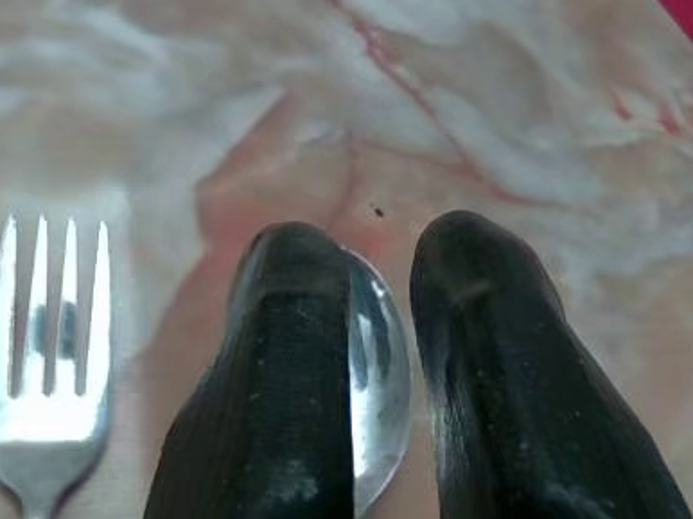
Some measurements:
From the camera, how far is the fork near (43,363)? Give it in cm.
~14.6 cm
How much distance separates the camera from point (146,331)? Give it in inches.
~6.3 in
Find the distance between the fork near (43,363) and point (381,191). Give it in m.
~0.107 m
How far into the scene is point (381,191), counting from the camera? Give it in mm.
~214 mm
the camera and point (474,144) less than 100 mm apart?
no
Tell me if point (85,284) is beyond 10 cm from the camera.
yes
